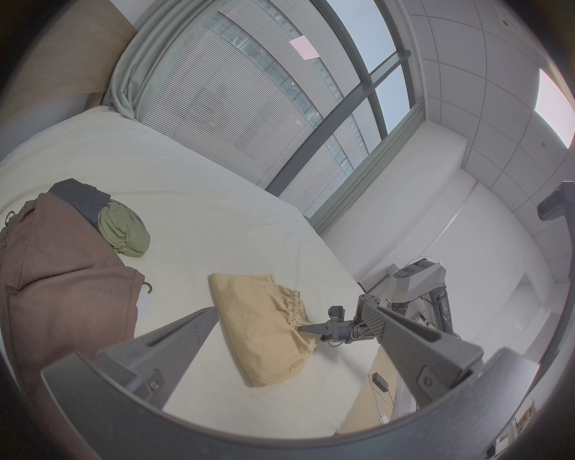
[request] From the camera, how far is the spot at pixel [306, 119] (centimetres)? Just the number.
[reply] 128.2
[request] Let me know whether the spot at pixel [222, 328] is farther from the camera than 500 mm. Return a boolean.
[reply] false
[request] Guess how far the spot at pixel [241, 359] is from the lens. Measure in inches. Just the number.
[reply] 8.8
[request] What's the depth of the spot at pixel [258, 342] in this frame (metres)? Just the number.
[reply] 0.246
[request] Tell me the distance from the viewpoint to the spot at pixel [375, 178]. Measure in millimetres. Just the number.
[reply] 2039
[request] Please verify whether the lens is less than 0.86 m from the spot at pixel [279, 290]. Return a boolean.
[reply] true
